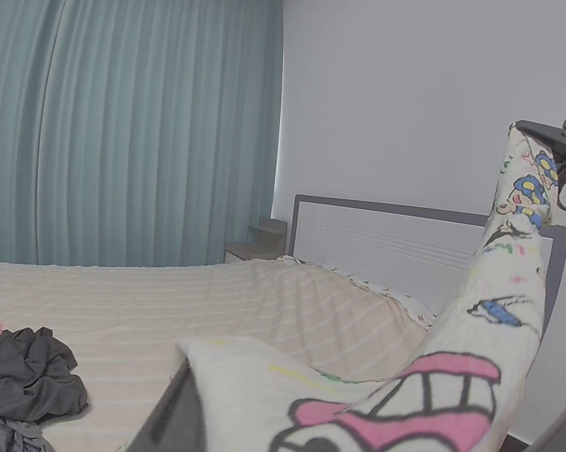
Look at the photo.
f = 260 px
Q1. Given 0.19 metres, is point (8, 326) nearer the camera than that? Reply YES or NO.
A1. NO.

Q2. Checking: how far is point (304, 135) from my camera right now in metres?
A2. 1.75 metres.

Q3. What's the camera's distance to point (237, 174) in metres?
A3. 1.85 metres.

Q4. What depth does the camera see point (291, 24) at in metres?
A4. 1.78 metres.

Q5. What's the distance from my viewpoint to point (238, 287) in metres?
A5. 1.16 metres.

